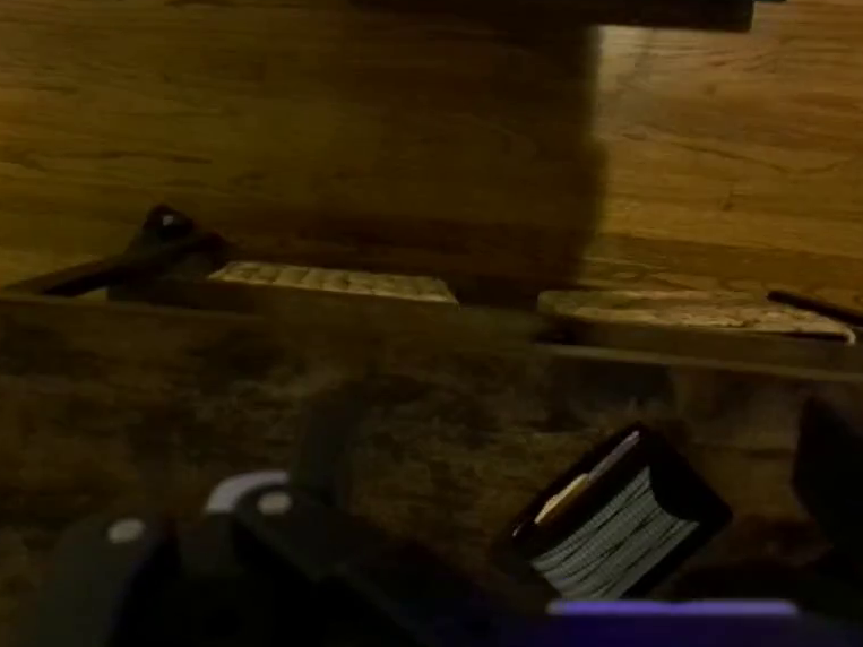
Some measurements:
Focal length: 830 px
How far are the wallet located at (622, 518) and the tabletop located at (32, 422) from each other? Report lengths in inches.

14.2 inches.

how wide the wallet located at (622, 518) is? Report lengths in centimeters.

11.3 centimeters.

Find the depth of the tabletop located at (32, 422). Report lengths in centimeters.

50.0 centimeters.

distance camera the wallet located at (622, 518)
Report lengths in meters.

0.499 meters.

